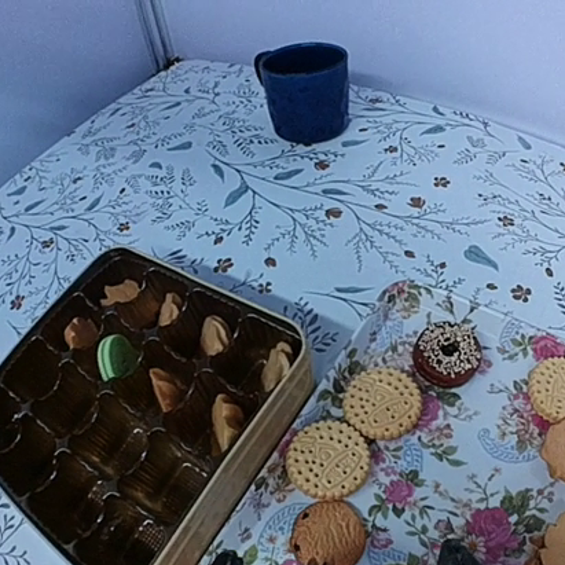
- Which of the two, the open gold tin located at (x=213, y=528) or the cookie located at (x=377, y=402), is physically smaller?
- The cookie
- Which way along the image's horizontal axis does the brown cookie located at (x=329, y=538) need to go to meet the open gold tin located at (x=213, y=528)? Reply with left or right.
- Left
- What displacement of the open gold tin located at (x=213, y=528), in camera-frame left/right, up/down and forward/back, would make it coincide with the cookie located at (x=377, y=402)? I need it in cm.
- Right 9.0 cm, up 6.2 cm and forward 5.0 cm
